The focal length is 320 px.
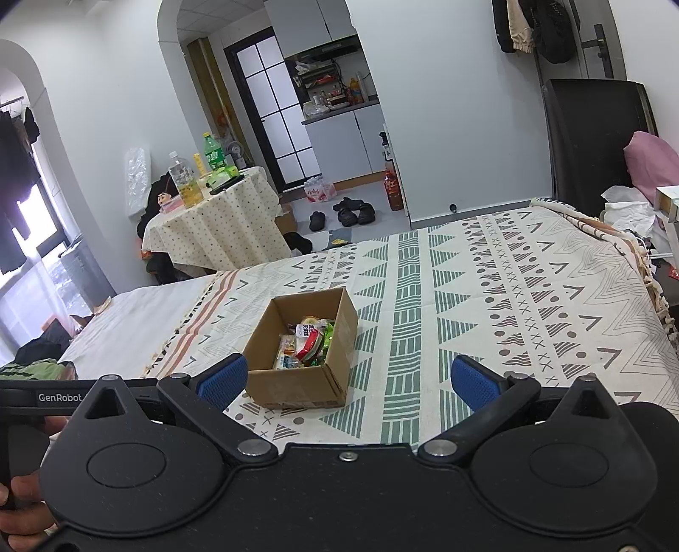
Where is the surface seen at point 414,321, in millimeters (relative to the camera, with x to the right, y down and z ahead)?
(119, 74, 556)

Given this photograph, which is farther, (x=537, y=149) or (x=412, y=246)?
(x=537, y=149)

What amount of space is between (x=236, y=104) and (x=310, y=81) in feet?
2.87

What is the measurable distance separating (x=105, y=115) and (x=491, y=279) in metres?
2.14

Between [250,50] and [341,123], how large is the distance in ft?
4.72

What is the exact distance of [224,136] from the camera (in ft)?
9.83

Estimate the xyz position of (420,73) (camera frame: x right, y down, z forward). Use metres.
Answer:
(0.364, -1.042, 1.325)

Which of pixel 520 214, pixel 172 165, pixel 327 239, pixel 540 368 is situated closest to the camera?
pixel 540 368

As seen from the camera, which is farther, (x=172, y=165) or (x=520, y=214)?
(x=172, y=165)

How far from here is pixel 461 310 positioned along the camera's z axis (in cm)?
54.1

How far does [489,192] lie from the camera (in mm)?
1616

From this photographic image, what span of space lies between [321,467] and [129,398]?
0.06m

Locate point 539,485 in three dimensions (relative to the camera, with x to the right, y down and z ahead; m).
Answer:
(0.034, 0.036, 0.039)

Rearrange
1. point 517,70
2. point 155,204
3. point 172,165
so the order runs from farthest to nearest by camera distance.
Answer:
point 155,204 > point 517,70 > point 172,165

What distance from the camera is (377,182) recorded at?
9.003 feet

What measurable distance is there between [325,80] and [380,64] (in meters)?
1.62

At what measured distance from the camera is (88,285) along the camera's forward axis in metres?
1.79

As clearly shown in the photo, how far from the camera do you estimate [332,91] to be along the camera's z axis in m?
2.68

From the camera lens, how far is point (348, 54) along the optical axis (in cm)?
255.4

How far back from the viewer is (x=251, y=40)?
2.52 m

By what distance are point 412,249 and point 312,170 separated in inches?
112.20

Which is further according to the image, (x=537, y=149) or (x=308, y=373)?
(x=537, y=149)

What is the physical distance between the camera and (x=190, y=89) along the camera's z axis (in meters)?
1.62
